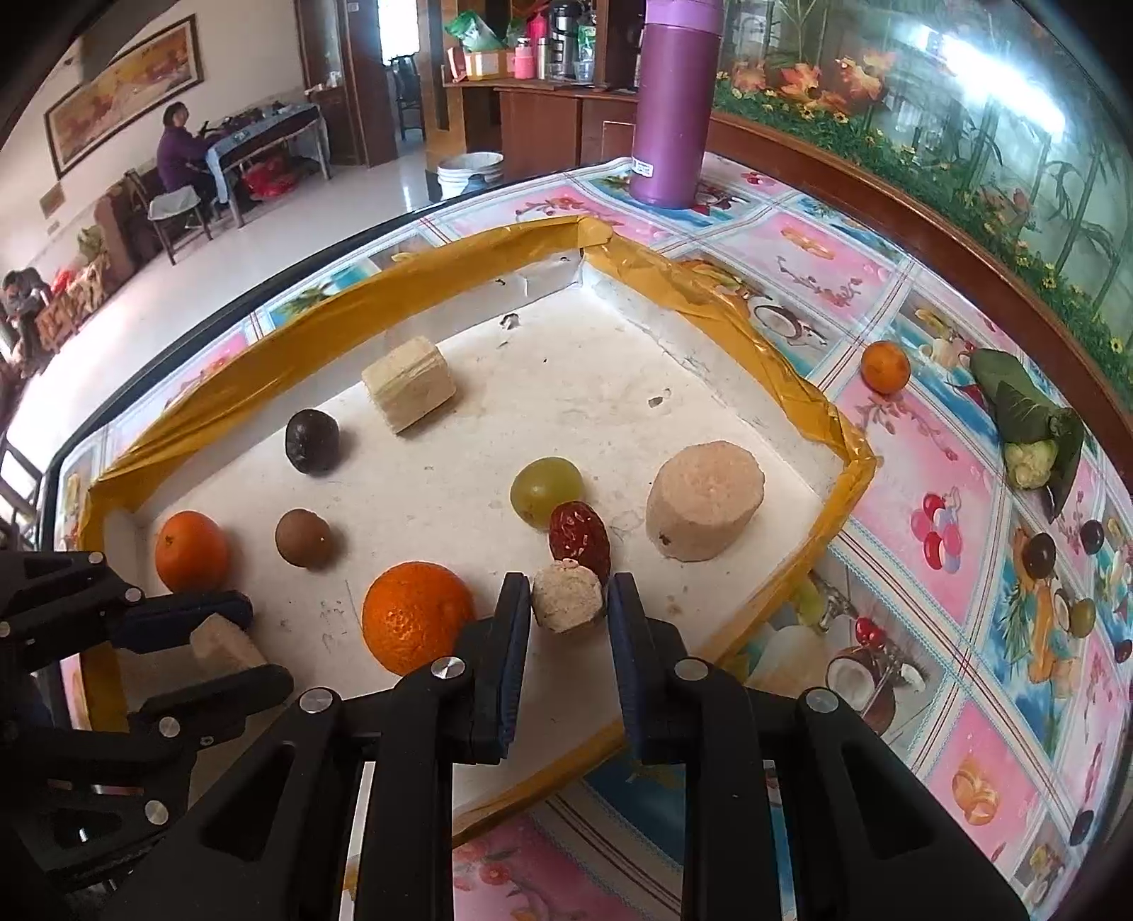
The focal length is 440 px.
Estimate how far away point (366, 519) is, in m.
0.156
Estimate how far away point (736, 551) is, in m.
0.149
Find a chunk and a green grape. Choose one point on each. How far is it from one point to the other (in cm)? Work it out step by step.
Chunk: at (706, 494), depth ≈ 13.1 cm
Green grape: at (544, 484), depth ≈ 14.3 cm
Difference across the image ≈ 5.1 cm
Depth difference = 14.3 - 13.1 = 1.2 cm
Total distance = sqrt(difference across the image^2 + depth difference^2) = sqrt(5.1^2 + 1.2^2) = 5.2 cm
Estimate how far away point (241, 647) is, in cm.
10.5
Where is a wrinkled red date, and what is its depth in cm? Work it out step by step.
Pixel: (576, 532)
Edges: (549, 520), (609, 552)
Size in the image = sqrt((609 - 549)^2 + (552 - 520)^2) = 68 px
Physical size ≈ 2.1 cm
Distance = focal length * physical size / size in the image = 440 * 2.1 / 68 = 13.6 cm
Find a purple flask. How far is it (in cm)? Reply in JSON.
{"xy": [670, 132], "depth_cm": 27.0}
